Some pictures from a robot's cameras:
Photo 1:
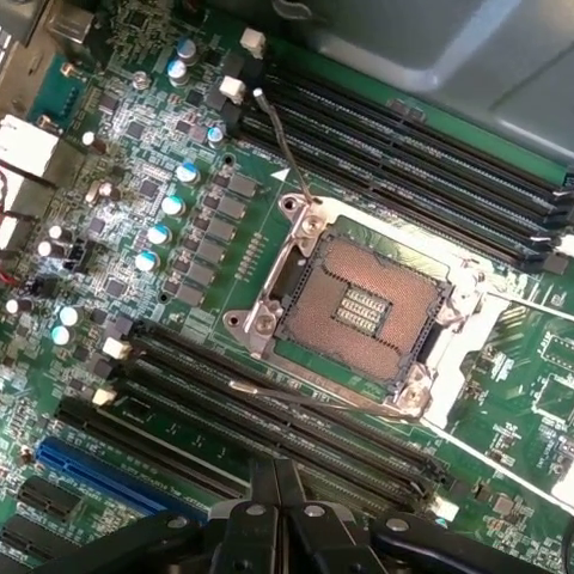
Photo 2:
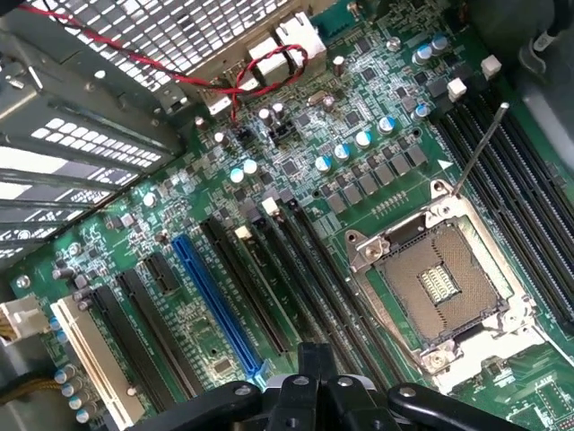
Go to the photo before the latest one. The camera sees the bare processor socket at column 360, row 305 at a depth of 0.20 m.
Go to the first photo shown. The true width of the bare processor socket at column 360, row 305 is 0.09 m.
